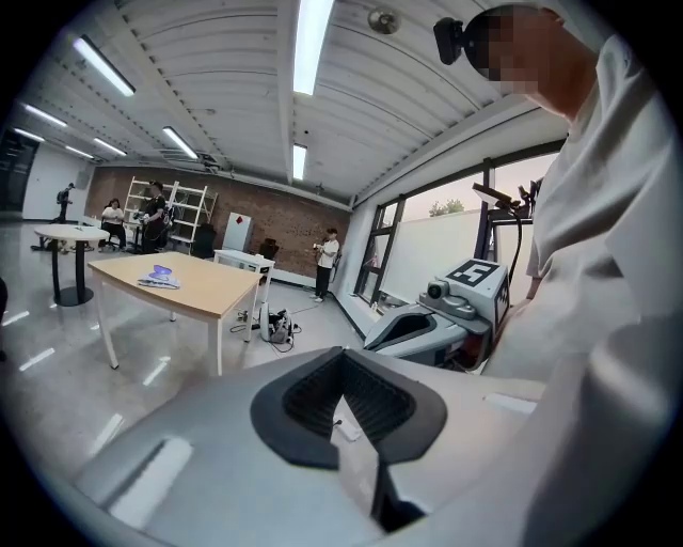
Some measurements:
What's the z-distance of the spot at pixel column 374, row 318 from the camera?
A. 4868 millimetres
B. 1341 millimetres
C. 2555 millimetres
C
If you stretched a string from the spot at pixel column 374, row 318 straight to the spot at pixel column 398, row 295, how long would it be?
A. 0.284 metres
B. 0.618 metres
B
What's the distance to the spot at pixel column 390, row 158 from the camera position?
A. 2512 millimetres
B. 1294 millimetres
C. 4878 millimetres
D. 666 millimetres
A
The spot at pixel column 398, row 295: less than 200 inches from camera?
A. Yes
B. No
A
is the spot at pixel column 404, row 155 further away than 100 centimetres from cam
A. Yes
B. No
A
